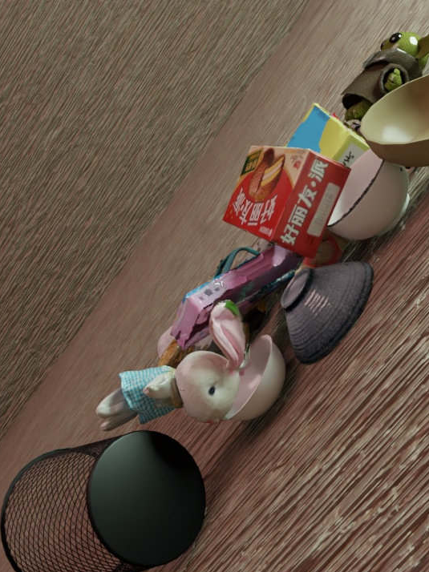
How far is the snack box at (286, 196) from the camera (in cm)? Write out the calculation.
Opposite edges: (239, 175), (331, 213)
Physical span: about 12.5 cm
Span in the image = sqrt((331 - 239)^2 + (213 - 175)^2) = 100 px
Focal length: about 740 px
Depth = focal length * physical span / span in the image = 740 * 12.5 / 100 = 92.5 cm
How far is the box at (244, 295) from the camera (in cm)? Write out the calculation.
Opposite edges: (169, 334), (300, 256)
Physical span: about 19.4 cm
Span in the image = sqrt((300 - 169)^2 + (334 - 256)^2) = 152 px
Depth = focal length * physical span / span in the image = 740 * 19.4 / 152 = 94.4 cm
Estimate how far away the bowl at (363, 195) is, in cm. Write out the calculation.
Opposite edges: (372, 150), (338, 236)
Physical span: about 10.6 cm
Span in the image = sqrt((372 - 338)^2 + (236 - 150)^2) = 92 px
Depth = focal length * physical span / span in the image = 740 * 10.6 / 92 = 85.3 cm
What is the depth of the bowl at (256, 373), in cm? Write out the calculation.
Opposite edges: (270, 336), (240, 420)
Physical span: about 10.4 cm
Span in the image = sqrt((270 - 240)^2 + (420 - 336)^2) = 89 px
Depth = focal length * physical span / span in the image = 740 * 10.4 / 89 = 86.5 cm
